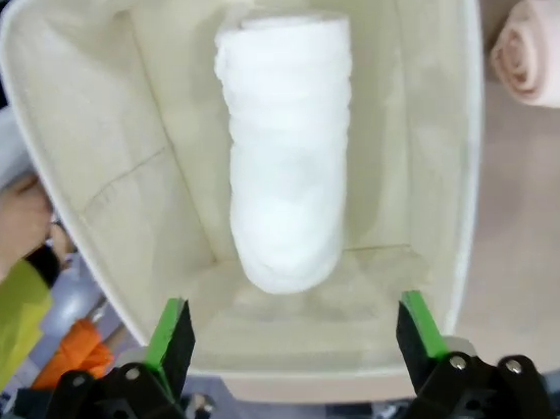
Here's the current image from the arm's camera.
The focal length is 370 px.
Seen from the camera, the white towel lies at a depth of 0.218m.
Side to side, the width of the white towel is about 0.075m.
